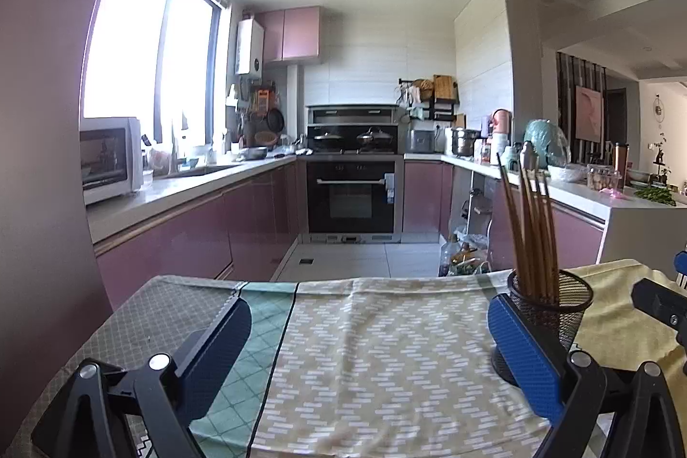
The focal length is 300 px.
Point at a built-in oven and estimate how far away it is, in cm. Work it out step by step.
Location: (355, 192)
Endpoints: (307, 199), (401, 198)
Span in pixels = sqrt((401 - 307)**2 + (199 - 198)**2) = 94 px
Actual span ~ 80.1 cm
Depth = focal length * actual span / span in pixels = 300 * 80.1 / 94 = 255.6 cm
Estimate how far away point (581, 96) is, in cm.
276.0
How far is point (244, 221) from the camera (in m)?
1.348
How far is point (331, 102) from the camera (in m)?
2.807
